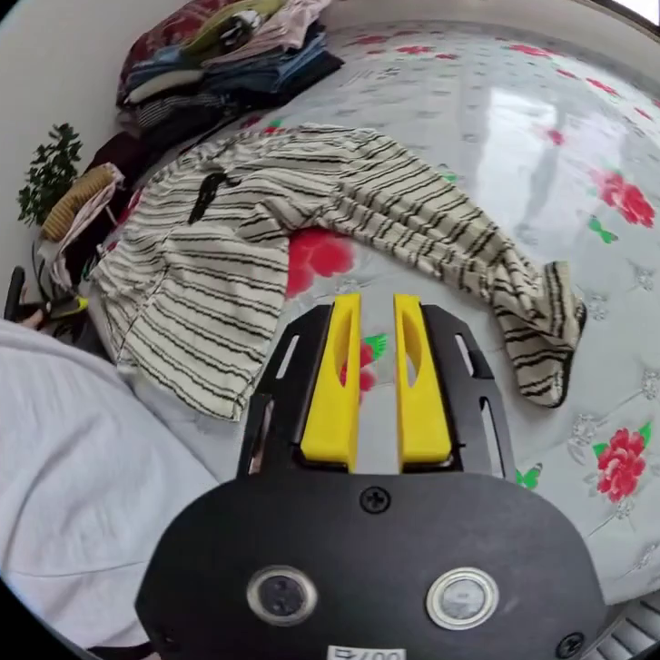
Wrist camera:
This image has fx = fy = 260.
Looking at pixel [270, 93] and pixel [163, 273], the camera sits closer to pixel [163, 273].
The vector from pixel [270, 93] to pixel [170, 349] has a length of 88.3 centimetres.
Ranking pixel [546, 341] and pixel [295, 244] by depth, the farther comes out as pixel [295, 244].
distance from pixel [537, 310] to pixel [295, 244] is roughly 37.9 centimetres
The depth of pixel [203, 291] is 44.4 centimetres.
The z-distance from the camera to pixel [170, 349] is 42.4 centimetres.
